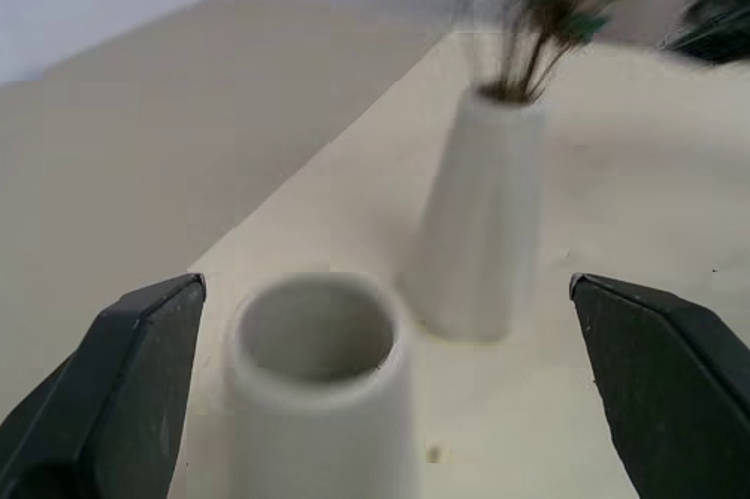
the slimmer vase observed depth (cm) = 30
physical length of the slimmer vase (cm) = 14
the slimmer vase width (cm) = 6
